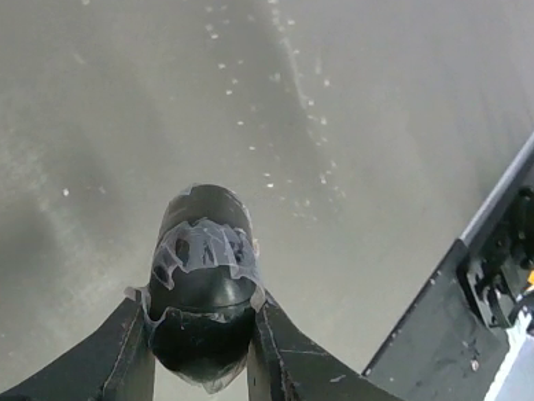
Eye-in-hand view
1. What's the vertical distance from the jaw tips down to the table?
8.0 centimetres
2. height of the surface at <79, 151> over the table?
0.0 centimetres
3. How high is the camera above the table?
20.0 centimetres
